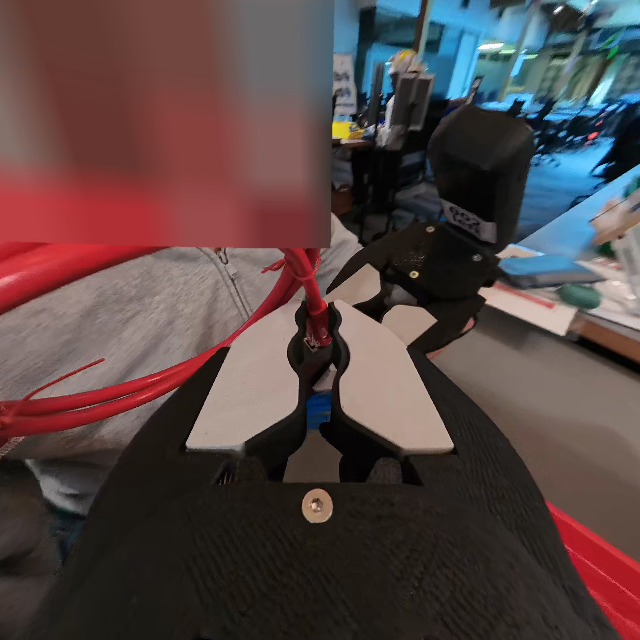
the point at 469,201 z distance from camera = 0.15 m
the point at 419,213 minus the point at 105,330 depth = 2.73 m
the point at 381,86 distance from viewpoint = 1.65 m
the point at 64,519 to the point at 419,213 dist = 3.28 m
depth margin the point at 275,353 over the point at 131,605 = 0.05 m
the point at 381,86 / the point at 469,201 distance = 2.05 m
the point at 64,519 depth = 0.19 m
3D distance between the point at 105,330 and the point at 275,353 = 0.18 m
